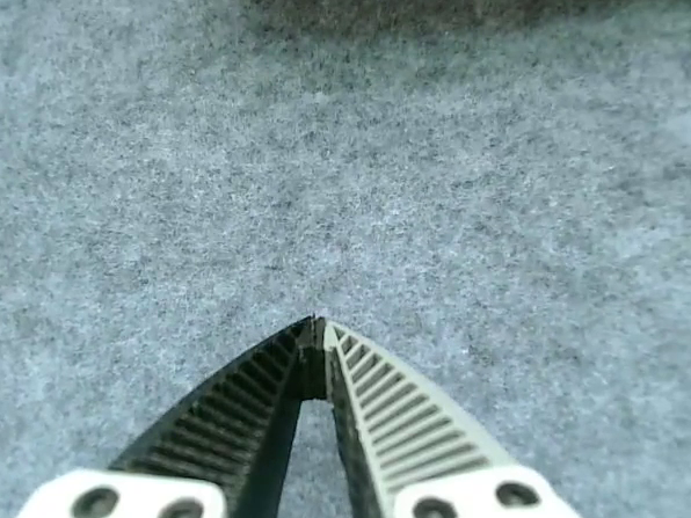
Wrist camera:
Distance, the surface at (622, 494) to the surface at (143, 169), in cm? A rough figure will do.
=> 14 cm.
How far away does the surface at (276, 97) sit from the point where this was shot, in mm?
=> 133 mm.
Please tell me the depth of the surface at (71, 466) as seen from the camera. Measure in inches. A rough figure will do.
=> 5 in.
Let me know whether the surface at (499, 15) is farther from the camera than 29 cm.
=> No.
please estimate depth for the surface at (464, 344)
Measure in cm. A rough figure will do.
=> 13 cm.
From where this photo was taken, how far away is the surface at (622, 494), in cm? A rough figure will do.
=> 13 cm.
